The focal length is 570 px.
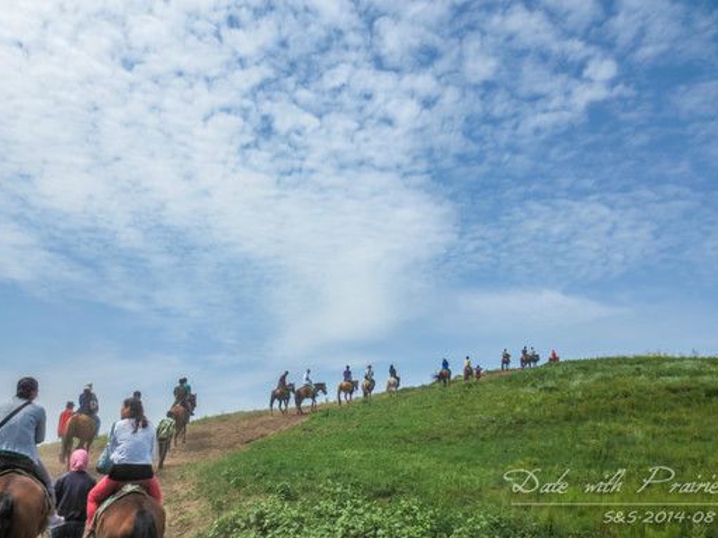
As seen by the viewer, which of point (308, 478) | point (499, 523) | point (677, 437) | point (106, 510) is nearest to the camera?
point (106, 510)

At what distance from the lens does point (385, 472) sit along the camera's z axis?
16.9 m

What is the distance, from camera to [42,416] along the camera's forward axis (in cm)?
896

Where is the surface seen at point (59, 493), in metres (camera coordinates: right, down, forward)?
(-5.54, 4.17, 10.26)

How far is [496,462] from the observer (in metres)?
18.2

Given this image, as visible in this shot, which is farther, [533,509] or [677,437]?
[677,437]

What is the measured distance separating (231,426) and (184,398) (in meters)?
6.23

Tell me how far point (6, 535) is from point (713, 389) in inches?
1138

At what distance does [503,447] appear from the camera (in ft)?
68.0

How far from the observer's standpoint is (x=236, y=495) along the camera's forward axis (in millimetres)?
15498

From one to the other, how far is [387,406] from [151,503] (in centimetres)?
2728

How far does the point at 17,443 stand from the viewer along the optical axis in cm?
855

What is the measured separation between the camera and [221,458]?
24046 mm

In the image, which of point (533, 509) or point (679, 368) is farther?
point (679, 368)

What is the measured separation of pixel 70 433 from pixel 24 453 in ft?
50.7

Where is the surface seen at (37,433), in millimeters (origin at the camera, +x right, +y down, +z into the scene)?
(-5183, 2657, 8925)

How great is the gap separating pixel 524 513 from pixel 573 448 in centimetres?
789

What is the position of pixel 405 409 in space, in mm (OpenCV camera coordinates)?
(2640, 8097, 32620)

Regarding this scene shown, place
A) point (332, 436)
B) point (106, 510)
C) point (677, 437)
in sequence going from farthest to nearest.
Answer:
point (332, 436) → point (677, 437) → point (106, 510)

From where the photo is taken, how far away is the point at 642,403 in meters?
26.0

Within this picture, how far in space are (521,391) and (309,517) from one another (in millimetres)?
22671

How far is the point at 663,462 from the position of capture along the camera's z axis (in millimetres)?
16799

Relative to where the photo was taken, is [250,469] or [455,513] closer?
[455,513]
